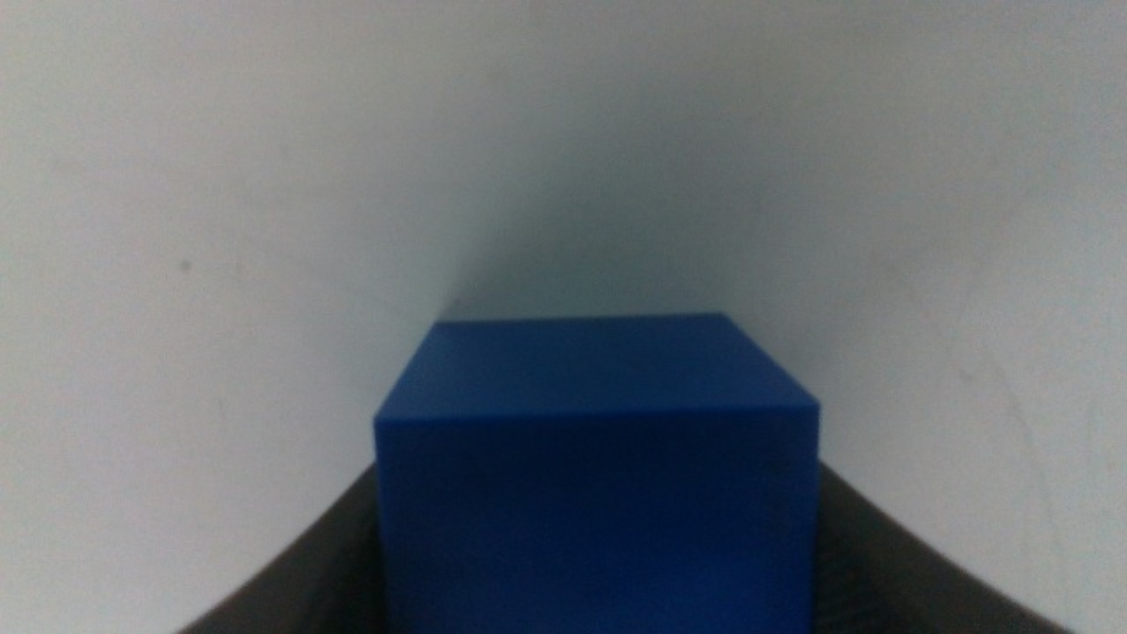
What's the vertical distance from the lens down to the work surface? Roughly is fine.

6 inches

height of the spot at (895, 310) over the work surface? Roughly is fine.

0 inches

